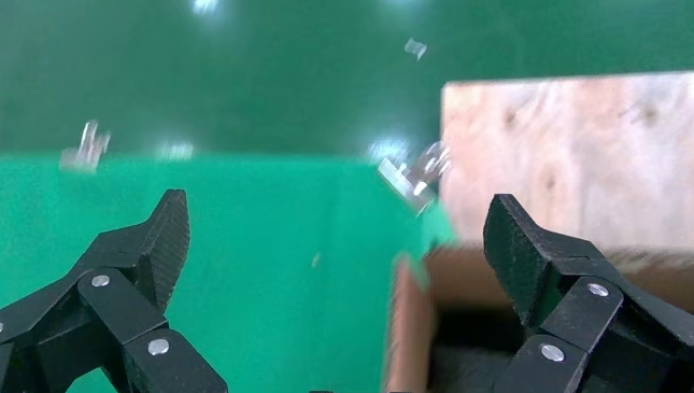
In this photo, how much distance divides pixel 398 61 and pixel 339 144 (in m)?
0.12

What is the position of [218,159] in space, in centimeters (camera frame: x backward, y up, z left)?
(-57.1, 4.5, 16.0)

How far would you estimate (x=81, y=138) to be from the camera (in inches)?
25.99

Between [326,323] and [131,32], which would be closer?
[326,323]

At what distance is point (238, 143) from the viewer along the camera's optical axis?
59.2cm

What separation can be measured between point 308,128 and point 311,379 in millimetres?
286

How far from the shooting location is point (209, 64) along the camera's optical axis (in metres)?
0.64

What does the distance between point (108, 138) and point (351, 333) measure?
0.44 meters

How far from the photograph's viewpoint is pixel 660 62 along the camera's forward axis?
0.50 m

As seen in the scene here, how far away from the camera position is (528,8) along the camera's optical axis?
551mm

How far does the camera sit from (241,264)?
0.54 meters

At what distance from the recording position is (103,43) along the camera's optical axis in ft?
2.29

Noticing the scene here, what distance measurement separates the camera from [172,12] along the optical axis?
68.1 centimetres

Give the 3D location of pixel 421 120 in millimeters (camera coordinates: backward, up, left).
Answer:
(-546, 88, -84)

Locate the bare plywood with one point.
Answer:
[605, 154]

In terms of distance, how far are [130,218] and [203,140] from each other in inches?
5.37

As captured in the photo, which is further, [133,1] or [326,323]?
[133,1]
